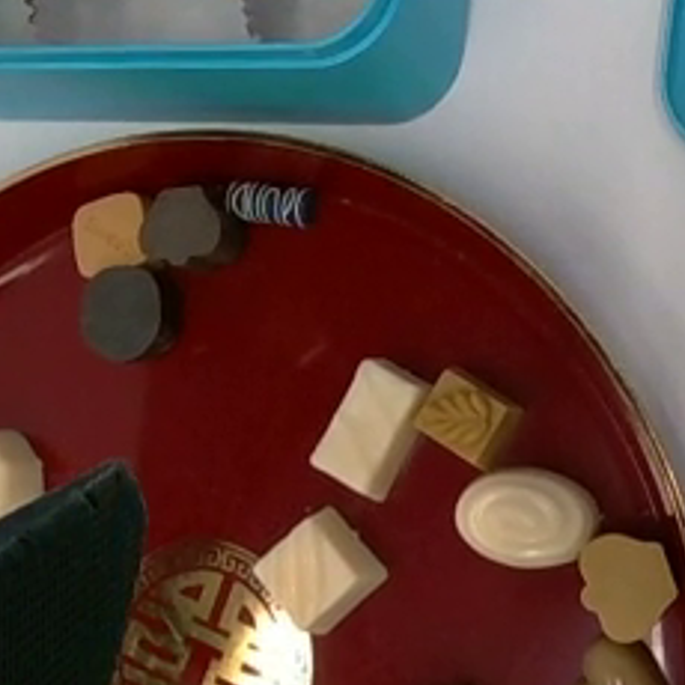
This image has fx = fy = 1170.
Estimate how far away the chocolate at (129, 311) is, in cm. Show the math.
Real size ~ 2.8 cm
Edges: (129, 266), (129, 361)
Apparent size = 361 - 266 = 95 px
Depth = focal length * real size / apparent size = 1170 * 2.8 / 95 = 34.5 cm
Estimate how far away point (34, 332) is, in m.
0.360
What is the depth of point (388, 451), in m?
0.314
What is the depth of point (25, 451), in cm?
35.0
